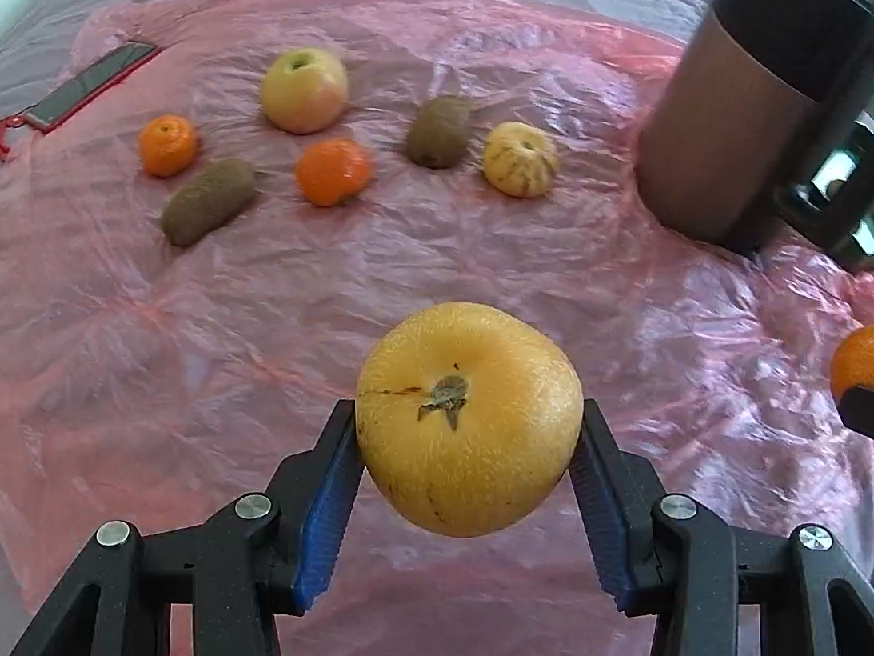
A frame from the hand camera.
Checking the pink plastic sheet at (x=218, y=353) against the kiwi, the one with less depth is the pink plastic sheet.
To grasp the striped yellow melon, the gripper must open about 5.1 centimeters.
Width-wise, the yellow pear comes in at 4.8 centimeters.
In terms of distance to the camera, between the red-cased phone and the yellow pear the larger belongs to the red-cased phone.
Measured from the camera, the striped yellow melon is 31.3 centimeters away.
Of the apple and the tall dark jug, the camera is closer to the tall dark jug.
